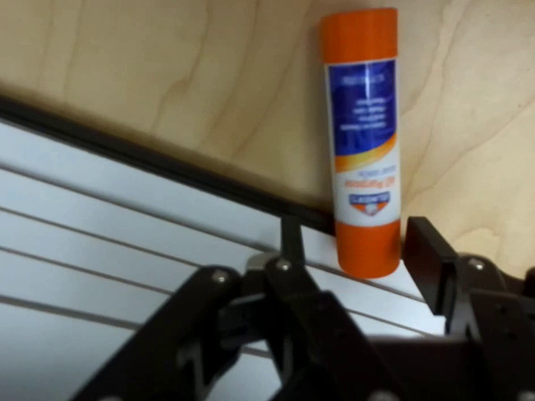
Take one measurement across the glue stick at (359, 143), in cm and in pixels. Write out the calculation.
Actual size ≈ 2.4 cm
Edges: (331, 144), (396, 143)
Apparent size = √((396 − 331)² + (144 − 143)²) = 65 px
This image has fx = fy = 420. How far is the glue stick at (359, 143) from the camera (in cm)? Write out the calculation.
Depth = focal length × actual size / apparent size = 420 × 2.4 / 65 = 15.5 cm
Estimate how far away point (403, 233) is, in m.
0.197
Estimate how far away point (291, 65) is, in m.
0.165
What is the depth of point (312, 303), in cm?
9.9
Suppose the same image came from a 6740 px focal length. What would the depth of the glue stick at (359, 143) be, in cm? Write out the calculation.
Depth = focal length × actual size / apparent size = 6740 × 2.4 / 65 = 248.9 cm
